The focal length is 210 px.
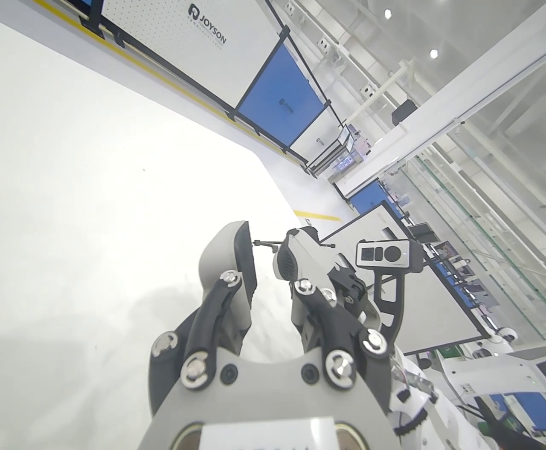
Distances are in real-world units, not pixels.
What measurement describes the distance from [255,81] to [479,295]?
5472 millimetres

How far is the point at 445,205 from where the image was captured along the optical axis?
427.9cm

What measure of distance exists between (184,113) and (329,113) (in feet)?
7.269

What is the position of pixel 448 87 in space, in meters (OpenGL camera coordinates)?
(2.615, 2.211, -2.733)

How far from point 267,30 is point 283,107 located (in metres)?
0.814

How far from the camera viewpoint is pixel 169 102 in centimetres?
157.4

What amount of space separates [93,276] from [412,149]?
13.713 feet

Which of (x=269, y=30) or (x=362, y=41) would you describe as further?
(x=362, y=41)

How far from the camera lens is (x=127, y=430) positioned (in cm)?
13.6

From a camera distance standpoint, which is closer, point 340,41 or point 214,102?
point 214,102

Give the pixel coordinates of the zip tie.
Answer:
(265,243)

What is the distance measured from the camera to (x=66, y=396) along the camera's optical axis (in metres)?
0.126

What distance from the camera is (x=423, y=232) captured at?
2.186 m

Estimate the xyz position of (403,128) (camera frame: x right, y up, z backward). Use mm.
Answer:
(2239, 1842, -3211)

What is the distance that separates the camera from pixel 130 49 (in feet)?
5.015

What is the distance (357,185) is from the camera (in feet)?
12.152

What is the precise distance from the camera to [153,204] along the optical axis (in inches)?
10.23

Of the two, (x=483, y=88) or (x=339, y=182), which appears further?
(x=339, y=182)
